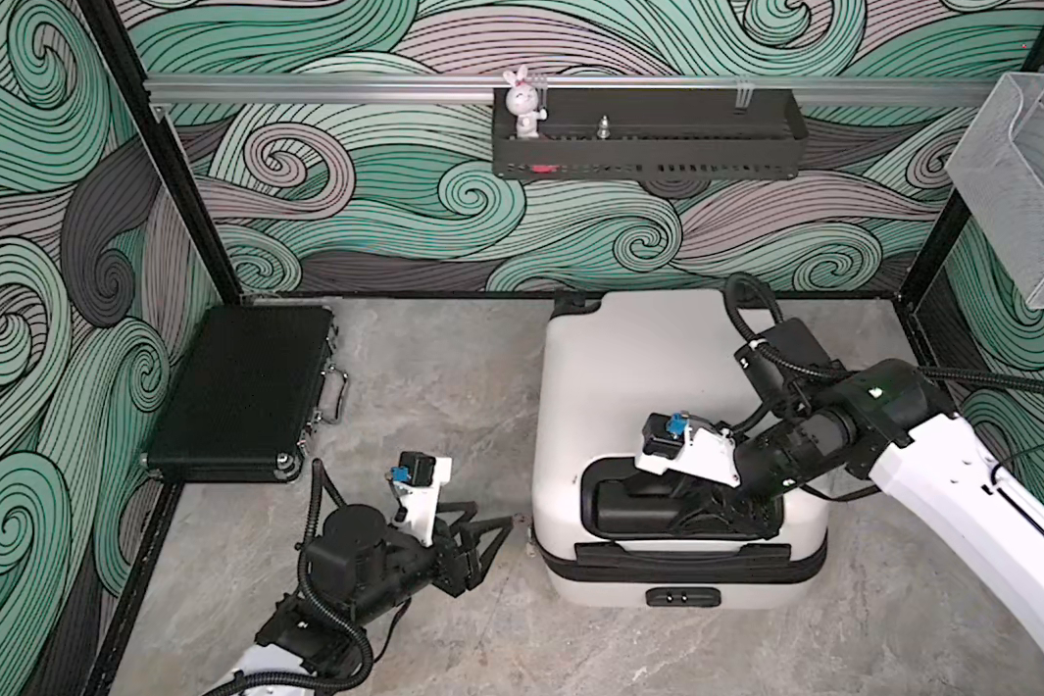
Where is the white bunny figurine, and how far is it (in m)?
(522, 98), 0.898 m
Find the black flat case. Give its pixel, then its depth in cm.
(246, 386), 104.9 cm
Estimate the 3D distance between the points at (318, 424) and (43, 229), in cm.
41.7
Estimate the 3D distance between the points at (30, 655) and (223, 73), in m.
0.749
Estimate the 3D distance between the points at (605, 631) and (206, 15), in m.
0.927
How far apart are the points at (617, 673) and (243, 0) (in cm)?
94.2
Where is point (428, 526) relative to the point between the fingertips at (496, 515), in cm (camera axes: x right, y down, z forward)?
-6.3, -0.8, -8.8
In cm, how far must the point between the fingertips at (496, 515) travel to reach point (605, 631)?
21.2
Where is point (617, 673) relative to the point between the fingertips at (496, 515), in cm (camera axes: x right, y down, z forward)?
14.0, 19.1, 2.4
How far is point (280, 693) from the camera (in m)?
0.560
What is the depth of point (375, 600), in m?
0.685
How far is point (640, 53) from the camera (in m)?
0.954
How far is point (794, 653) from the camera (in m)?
0.849
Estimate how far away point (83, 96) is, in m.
0.884
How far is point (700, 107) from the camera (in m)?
0.972
